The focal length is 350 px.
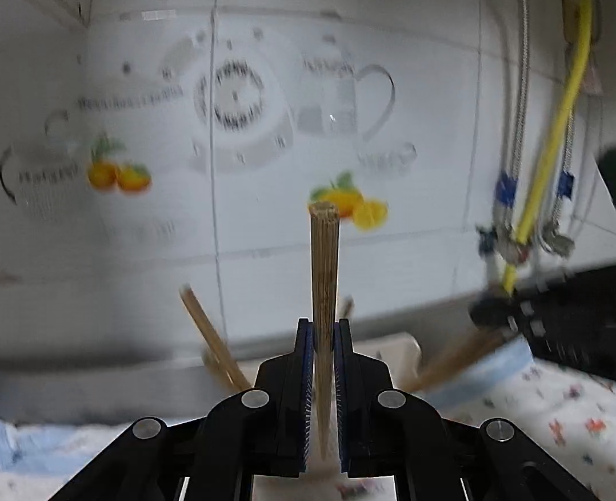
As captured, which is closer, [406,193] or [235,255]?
[235,255]

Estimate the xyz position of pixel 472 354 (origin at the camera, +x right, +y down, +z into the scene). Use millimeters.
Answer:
(145, 94, 280)

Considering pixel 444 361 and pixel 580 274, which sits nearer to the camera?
pixel 580 274

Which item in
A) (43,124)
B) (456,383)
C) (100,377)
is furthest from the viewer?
(456,383)

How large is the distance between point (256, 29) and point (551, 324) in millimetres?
337

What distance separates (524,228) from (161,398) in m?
0.574

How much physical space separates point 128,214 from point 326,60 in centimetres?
25.1

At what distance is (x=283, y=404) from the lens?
3.28 inches

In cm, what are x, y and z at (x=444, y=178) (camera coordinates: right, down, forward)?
(17.5, -9.2, 42.2)

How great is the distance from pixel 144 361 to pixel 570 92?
2.115 feet

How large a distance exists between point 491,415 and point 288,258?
1.178ft

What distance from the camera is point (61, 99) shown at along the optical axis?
24.9 centimetres

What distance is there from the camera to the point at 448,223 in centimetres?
45.1

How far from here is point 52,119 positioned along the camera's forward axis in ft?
0.831

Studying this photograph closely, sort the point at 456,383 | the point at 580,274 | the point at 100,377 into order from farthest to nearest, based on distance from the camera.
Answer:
the point at 456,383, the point at 100,377, the point at 580,274

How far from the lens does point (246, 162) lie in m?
0.337

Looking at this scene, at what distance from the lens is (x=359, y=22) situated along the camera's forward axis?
1.027ft

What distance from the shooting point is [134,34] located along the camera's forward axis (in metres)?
0.251

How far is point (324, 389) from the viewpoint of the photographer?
130 mm

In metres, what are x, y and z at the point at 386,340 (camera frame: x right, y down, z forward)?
(0.085, 0.098, 0.368)

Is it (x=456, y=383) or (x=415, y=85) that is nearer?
(x=415, y=85)

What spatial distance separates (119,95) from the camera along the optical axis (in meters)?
0.270

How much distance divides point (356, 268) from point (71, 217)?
32.9 centimetres
